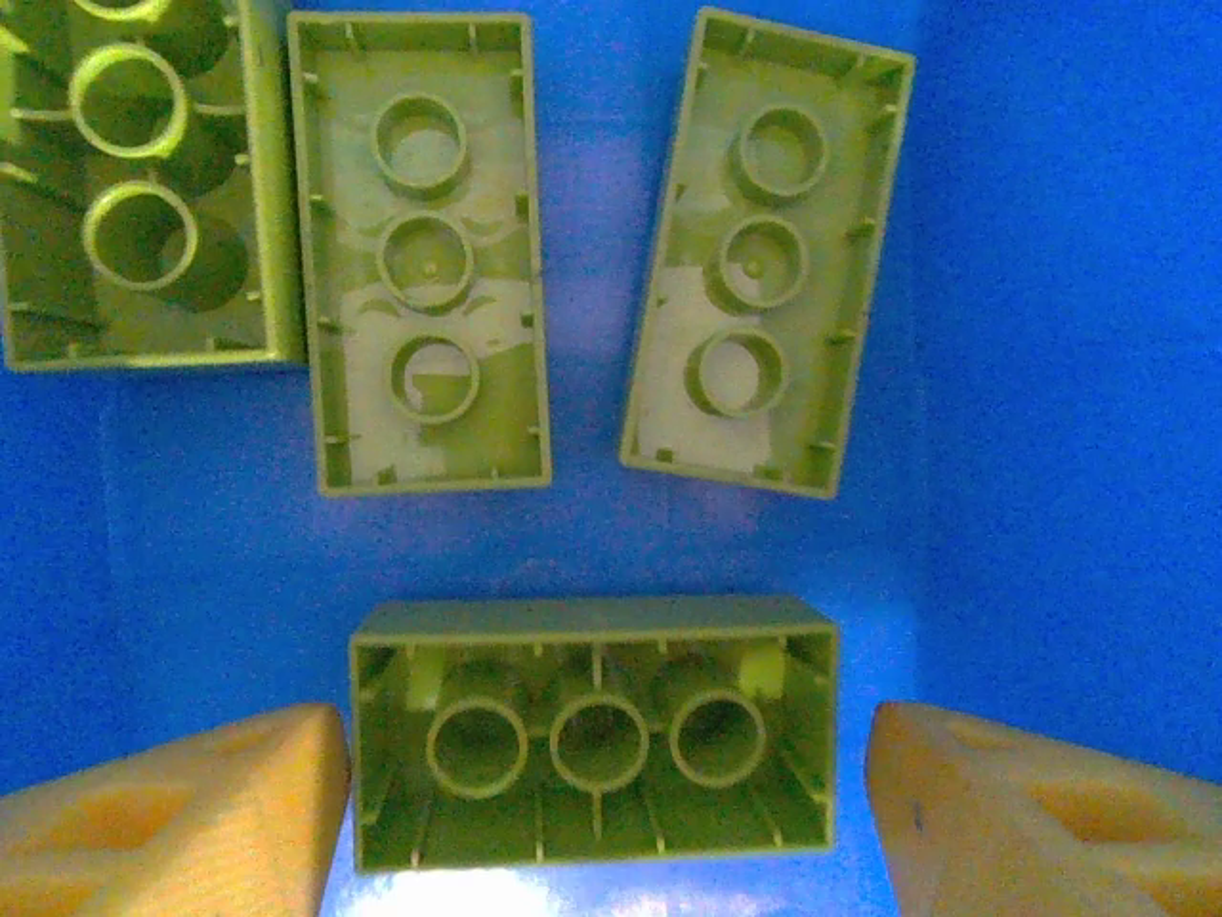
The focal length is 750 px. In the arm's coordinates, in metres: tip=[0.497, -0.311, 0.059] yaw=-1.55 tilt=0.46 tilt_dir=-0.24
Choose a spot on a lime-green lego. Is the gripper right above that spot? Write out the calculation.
Lime-green lego: pixel (558, 730)
Where the gripper would land: (598, 722)
Gap right in the image ~ -0.006 m
Gap up in the image ~ -0.001 m
Image right, in the arm's axes = (cos(yaw), sin(yaw)) = (cos(-1.55), sin(-1.55)) = (0.021, -1.000)
Image up, in the arm's axes = (-sin(yaw), cos(yaw)) = (1.000, 0.021)
Move = gap right * image right + gap up * image up = -0.006 * (0.021, -1.000) + (-0.001) * (1.000, 0.021) = (-0.001, 0.006) m
New position = tip + move = (0.497, -0.311) + (-0.001, 0.006) = (0.496, -0.305) m
Distance to move = sqrt((-0.001)**2 + 0.006**2) = 0.006 m
Lined up (within 0.02 m)? 0.006 < 0.02, so yes
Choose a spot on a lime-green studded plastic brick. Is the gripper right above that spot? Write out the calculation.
Lime-green studded plastic brick: pixel (791, 115)
Where the gripper would land: (598, 722)
Gap right in the image ~ 0.029 m
Gap up in the image ~ 0.084 m
Image right, in the arm's axes = (cos(yaw), sin(yaw)) = (cos(-1.55), sin(-1.55)) = (0.021, -1.000)
Image up, in the arm's axes = (-sin(yaw), cos(yaw)) = (1.000, 0.021)
Move = gap right * image right + gap up * image up = 0.029 * (0.021, -1.000) + 0.084 * (1.000, 0.021) = (0.085, -0.027) m
New position = tip + move = (0.497, -0.311) + (0.085, -0.027) = (0.582, -0.338) m
Distance to move = sqrt(0.085**2 + (-0.027)**2) = 0.089 m
Lined up (within 0.02 m)? 0.089 >= 0.02, so no
